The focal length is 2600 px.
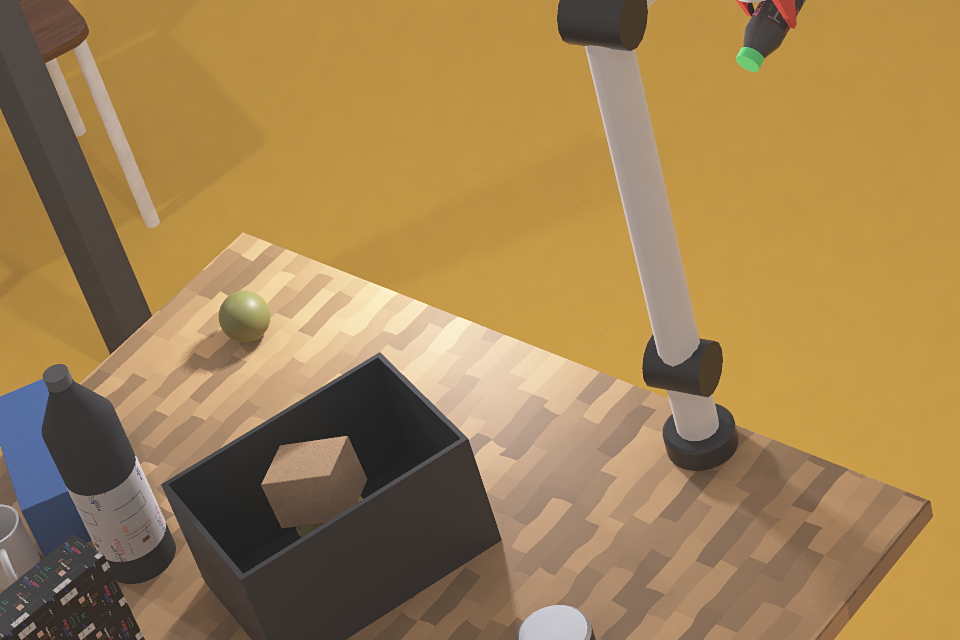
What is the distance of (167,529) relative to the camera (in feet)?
10.209

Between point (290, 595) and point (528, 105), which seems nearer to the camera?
point (290, 595)

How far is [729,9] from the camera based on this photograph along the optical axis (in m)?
4.975

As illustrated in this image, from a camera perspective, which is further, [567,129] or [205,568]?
[567,129]

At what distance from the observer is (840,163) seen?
4.567 metres

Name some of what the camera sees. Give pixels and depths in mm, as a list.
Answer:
- box [313,481]: 2928 mm
- mug [14,547]: 3115 mm

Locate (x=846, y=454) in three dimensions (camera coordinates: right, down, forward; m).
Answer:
(0.571, 0.209, 4.052)

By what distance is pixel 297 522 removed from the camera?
9.745ft

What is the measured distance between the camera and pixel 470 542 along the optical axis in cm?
299.3

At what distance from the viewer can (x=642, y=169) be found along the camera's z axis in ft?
9.038

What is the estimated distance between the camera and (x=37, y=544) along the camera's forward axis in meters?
3.195

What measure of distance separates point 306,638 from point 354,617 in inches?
2.44

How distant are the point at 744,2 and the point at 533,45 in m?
2.029

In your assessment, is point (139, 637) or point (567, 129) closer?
point (139, 637)

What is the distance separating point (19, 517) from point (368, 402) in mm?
448

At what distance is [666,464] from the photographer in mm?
3049

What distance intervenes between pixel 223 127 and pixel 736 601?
2.435 m

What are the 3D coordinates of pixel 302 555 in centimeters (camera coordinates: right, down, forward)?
(-19.5, 25.9, 285.9)
